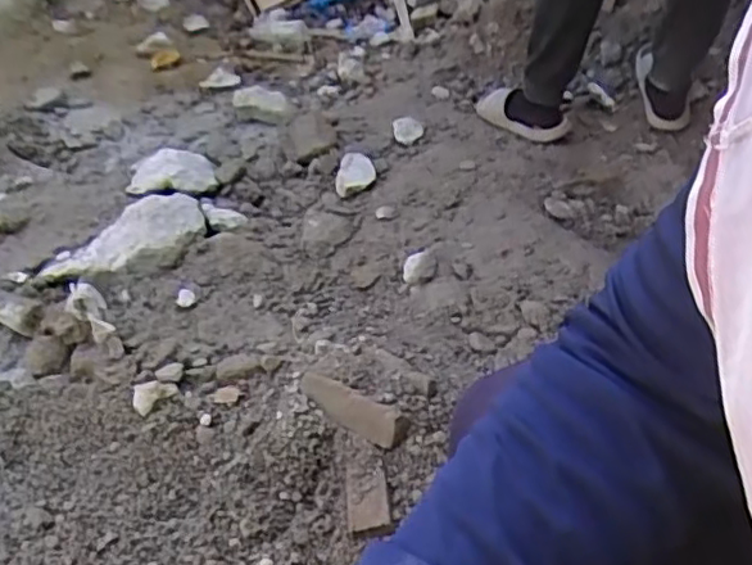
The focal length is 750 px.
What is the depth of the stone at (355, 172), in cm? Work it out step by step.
Edge pixels: (347, 152), (347, 197)
Real size: about 9.6 cm
Apparent size = 197 - 152 = 45 px
Distance = focal length * real size / apparent size = 750 * 9.6 / 45 = 160.0 cm
